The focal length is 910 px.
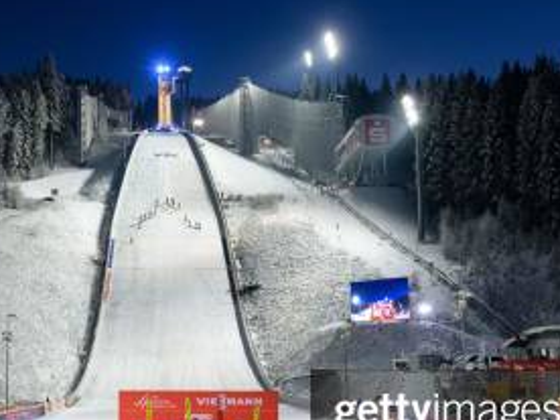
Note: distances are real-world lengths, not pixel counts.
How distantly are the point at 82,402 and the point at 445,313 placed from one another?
27670 millimetres

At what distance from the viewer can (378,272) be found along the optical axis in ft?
248

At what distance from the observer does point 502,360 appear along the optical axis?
151 ft

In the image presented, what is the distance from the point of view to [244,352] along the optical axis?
66173 mm

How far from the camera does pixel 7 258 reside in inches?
3061

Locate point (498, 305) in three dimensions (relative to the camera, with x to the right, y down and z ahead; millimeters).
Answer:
(17402, 7739, 74331)

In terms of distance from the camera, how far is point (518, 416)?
2473 centimetres

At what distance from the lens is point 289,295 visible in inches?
2925

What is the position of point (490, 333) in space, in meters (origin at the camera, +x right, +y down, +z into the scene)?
(15.07, 8.99, 66.57)

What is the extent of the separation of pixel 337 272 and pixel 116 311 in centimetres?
1880

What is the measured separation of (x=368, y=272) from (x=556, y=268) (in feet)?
53.4

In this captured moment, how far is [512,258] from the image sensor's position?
263 ft

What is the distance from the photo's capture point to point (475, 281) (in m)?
75.7

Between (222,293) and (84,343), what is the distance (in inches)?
537

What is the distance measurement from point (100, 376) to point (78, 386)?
1.92 meters

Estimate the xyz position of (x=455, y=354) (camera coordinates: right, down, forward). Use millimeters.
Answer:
(11725, 9716, 61636)

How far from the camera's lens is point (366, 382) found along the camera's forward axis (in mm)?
42879

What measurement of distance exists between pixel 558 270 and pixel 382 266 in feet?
48.7
